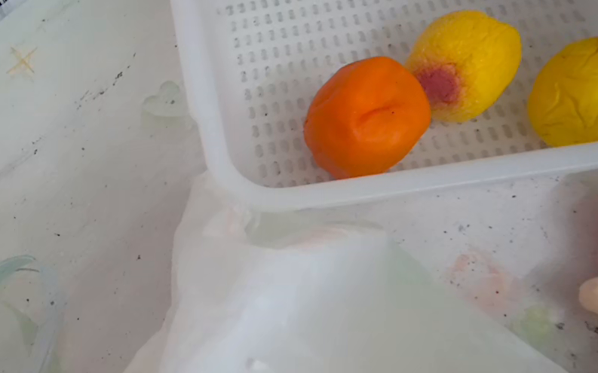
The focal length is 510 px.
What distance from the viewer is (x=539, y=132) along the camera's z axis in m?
0.431

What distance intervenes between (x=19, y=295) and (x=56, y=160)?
10.9cm

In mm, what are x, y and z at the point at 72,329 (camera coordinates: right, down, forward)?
(-159, 96, 336)

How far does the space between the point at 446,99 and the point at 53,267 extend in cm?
29.5

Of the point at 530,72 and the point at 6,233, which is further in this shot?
the point at 530,72

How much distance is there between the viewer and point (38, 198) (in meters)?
0.369

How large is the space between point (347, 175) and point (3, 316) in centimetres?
26.1

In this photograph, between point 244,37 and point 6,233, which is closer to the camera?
point 6,233

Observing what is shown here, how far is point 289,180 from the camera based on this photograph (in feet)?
1.326

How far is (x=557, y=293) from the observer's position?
407mm

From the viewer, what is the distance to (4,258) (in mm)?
345

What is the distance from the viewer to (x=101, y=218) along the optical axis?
14.65 inches

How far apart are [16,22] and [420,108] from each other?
34.2 centimetres

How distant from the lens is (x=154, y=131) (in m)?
0.408

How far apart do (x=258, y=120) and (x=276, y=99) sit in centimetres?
2.2

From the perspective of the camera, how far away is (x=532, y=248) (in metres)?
0.417

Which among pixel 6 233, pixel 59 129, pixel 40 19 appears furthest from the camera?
pixel 40 19

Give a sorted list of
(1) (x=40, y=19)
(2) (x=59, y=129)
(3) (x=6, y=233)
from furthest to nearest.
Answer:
1. (1) (x=40, y=19)
2. (2) (x=59, y=129)
3. (3) (x=6, y=233)

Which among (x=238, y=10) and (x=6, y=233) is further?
(x=238, y=10)

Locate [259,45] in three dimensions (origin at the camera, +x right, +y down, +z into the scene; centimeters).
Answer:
(-3.7, -10.8, 44.7)

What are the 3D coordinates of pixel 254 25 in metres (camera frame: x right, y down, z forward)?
(-0.041, -0.126, 0.454)

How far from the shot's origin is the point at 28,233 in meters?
0.356
